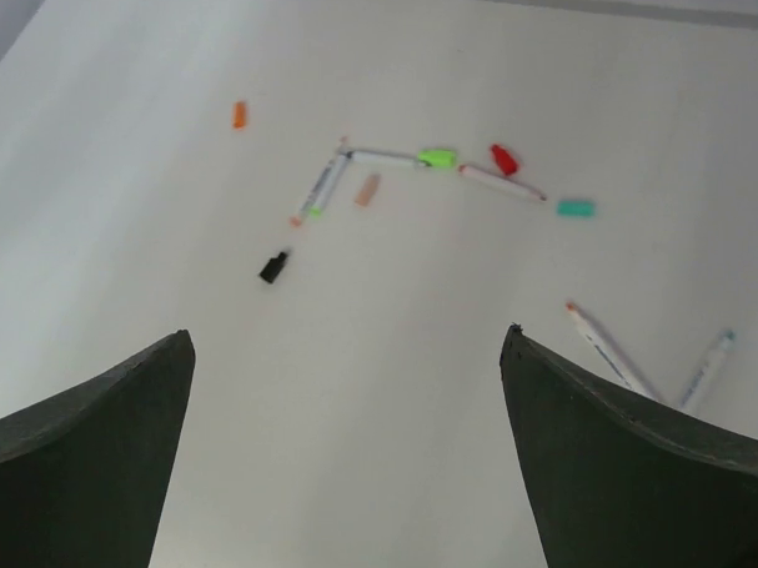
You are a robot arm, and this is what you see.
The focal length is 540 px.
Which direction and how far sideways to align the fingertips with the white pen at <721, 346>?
My estimate is 0.29 meters to the right.
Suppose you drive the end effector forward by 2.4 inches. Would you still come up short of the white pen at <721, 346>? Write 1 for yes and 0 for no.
1
